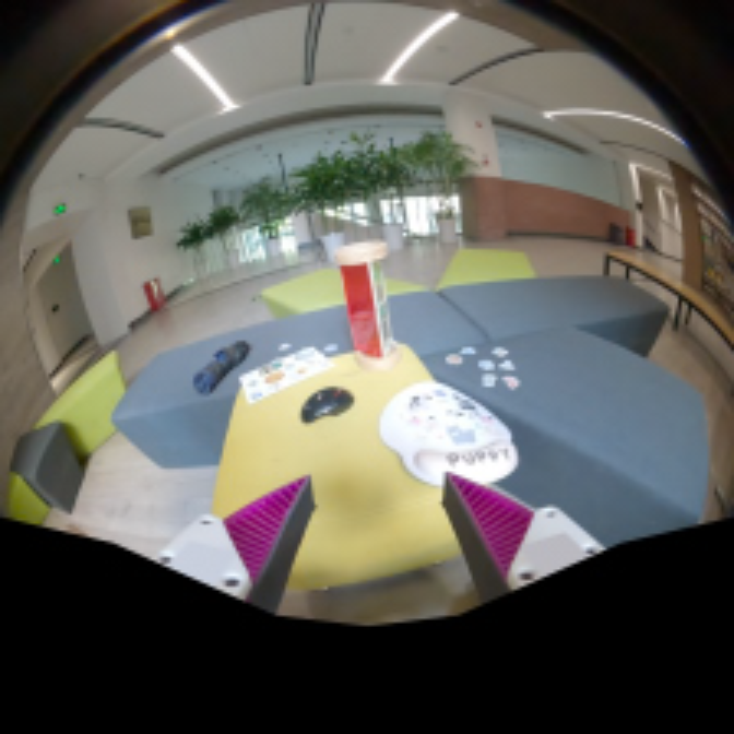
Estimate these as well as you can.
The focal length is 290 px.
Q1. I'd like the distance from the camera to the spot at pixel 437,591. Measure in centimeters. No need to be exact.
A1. 51 cm

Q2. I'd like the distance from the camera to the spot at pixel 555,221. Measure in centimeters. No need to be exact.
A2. 437 cm

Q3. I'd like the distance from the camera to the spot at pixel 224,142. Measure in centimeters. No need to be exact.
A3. 395 cm

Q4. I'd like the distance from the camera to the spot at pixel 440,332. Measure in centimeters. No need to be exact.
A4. 82 cm

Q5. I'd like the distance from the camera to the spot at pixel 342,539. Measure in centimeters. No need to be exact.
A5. 35 cm

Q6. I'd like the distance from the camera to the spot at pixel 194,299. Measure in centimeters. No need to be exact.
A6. 403 cm

